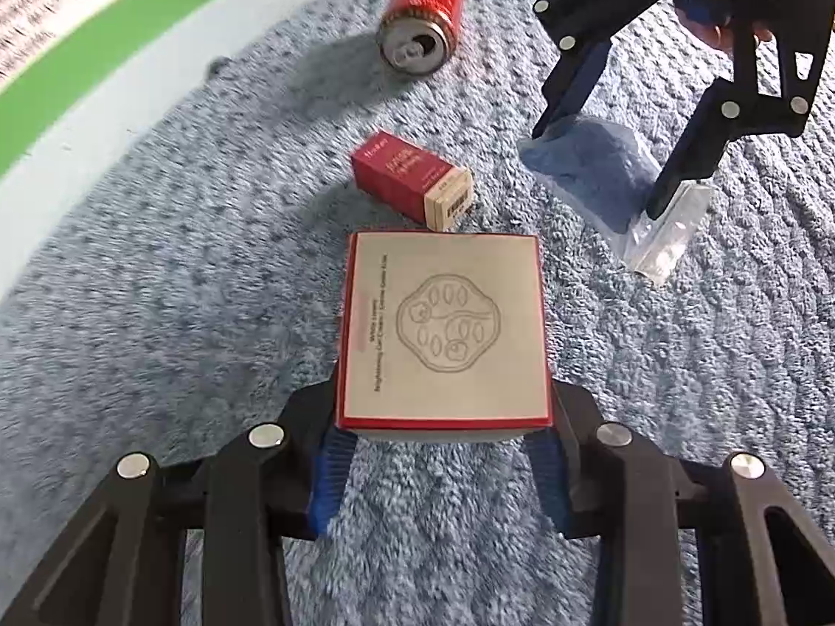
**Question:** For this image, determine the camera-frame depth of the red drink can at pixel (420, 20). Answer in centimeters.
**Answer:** around 30.6 cm

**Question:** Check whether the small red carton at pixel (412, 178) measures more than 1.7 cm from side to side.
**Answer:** yes

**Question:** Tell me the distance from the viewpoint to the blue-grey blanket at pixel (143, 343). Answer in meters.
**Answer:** around 0.217 m

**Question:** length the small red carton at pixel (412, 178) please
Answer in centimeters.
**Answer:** around 7.4 cm

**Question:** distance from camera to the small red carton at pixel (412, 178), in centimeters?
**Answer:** around 24.8 cm

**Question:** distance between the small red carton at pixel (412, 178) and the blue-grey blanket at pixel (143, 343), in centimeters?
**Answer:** around 18.5 cm

